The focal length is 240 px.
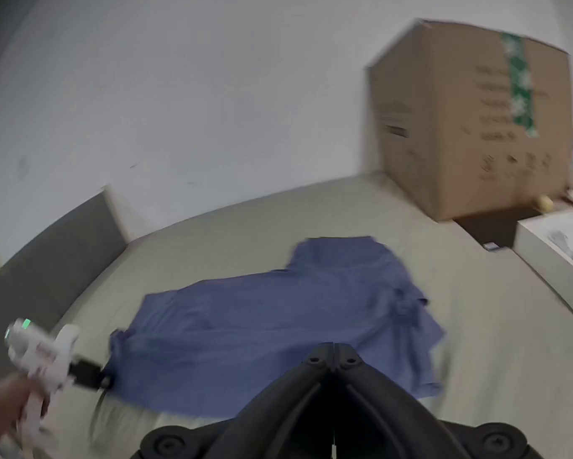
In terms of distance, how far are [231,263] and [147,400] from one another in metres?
0.39

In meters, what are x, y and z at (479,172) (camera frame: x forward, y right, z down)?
(0.433, 0.453, -0.149)

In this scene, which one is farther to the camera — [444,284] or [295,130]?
[295,130]

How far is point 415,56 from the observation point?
0.41 meters

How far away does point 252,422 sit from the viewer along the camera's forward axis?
0.171 feet

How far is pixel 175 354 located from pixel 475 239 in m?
0.64

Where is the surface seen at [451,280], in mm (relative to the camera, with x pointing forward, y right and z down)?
(332, 277, 85)

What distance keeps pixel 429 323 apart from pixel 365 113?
95.7 cm

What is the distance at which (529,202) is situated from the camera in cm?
42.8

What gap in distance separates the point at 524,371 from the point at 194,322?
1.807ft

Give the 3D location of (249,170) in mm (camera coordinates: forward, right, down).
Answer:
(1119, -182, -280)

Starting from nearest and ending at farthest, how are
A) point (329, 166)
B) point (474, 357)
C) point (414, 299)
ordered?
point (474, 357)
point (414, 299)
point (329, 166)

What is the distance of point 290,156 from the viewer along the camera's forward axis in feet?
3.52

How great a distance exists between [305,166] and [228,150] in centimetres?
37.3

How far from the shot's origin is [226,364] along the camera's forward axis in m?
0.32

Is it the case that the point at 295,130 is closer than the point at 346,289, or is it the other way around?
the point at 346,289

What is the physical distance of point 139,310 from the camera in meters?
0.55

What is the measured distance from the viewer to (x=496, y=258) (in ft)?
1.08

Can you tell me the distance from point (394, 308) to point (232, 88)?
1083 millimetres

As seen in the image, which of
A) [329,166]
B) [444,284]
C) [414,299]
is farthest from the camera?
[329,166]

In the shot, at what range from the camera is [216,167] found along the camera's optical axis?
1129 mm

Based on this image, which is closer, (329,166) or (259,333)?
(259,333)

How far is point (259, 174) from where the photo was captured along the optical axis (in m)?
1.12
